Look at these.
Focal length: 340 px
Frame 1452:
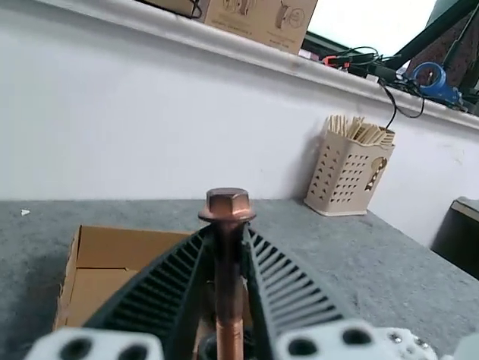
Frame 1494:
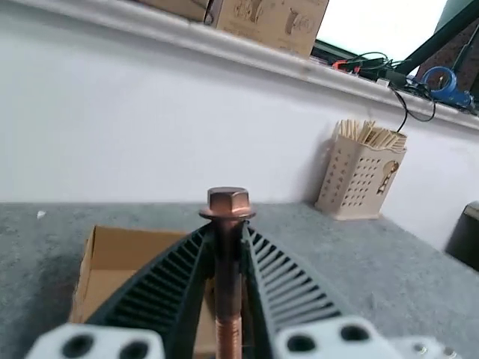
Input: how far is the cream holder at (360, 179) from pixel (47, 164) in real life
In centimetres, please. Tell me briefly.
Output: Estimated: 51.5 centimeters.
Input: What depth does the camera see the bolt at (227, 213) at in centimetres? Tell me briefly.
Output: Roughly 12.3 centimeters from the viewpoint.
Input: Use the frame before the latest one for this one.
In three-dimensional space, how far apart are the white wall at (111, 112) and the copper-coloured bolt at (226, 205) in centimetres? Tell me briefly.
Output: Somewhere around 37.7 centimeters.
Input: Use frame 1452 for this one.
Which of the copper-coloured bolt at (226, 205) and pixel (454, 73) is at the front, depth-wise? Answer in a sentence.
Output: The nearer one is the copper-coloured bolt at (226, 205).
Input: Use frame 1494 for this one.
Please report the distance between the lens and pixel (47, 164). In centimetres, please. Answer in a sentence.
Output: Pixel (47, 164) sits about 42.2 centimeters away.
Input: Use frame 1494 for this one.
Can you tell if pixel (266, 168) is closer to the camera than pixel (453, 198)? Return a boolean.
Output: true
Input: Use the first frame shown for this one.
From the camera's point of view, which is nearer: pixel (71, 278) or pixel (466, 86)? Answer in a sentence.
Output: Pixel (71, 278) is the nearer one.
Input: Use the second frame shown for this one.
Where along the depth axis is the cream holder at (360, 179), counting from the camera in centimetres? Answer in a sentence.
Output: It's 63.8 centimeters away.
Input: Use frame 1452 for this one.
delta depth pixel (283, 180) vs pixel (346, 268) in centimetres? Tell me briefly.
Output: Just about 16.1 centimeters.
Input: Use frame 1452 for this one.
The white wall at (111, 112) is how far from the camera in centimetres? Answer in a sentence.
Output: It's about 44.7 centimeters away.
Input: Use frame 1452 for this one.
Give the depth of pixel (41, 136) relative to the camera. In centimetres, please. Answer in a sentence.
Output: Pixel (41, 136) sits about 41.7 centimeters away.
